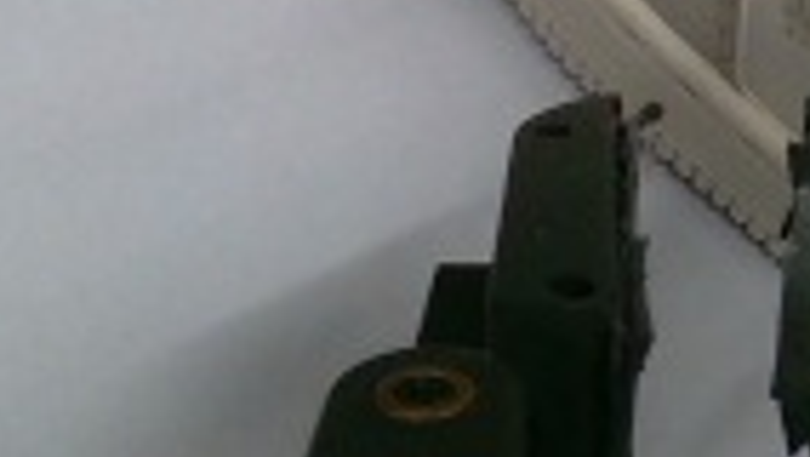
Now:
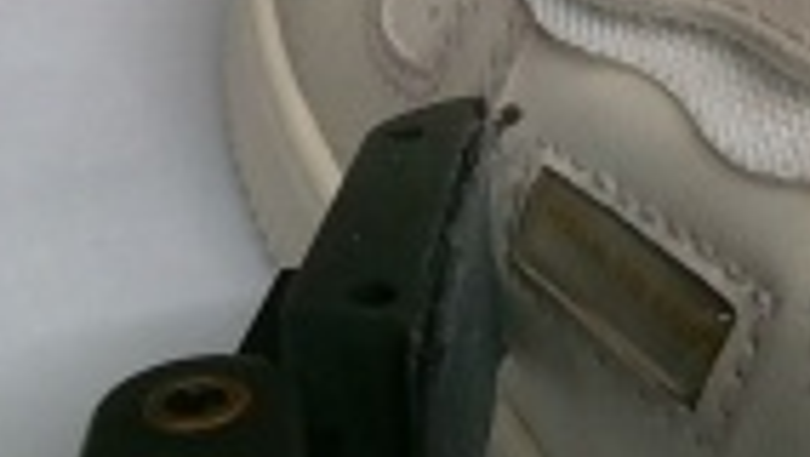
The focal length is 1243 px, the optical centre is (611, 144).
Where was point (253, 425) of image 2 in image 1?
on the gripper
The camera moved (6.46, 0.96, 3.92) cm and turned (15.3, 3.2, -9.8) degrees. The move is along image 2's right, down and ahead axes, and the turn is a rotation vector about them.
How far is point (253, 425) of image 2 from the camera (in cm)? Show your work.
Same point in image 1: it moves with the camera, so can't triangulate
Estimated depth ~ 6.7 cm
